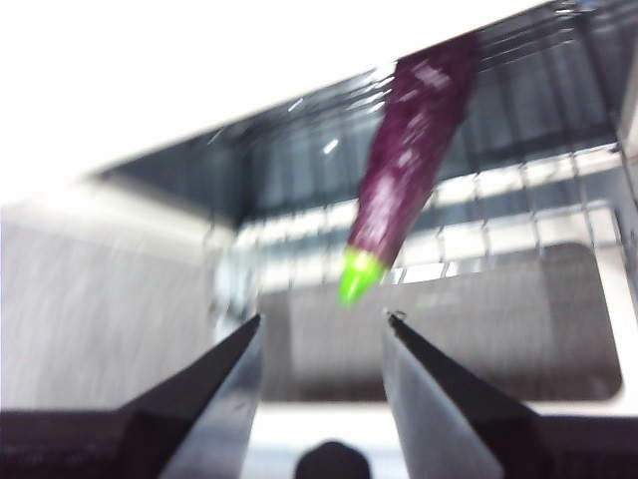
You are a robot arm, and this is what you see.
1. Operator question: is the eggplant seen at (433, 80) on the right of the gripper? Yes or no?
yes
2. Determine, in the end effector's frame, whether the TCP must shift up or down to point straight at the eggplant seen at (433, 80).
up
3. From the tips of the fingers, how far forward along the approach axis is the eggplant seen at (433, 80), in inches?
approx. 4.1 in
